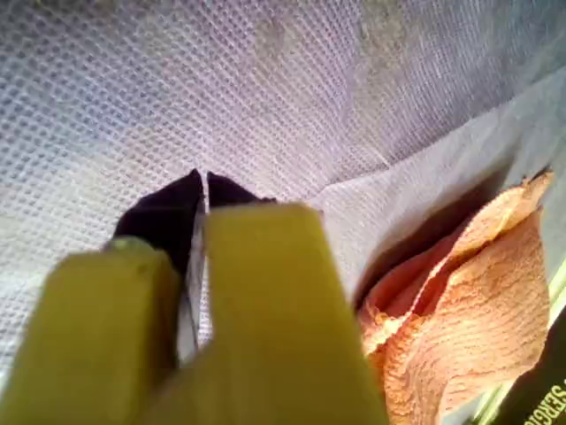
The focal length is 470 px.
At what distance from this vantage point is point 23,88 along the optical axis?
0.220 feet

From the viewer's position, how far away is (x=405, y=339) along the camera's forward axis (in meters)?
0.189
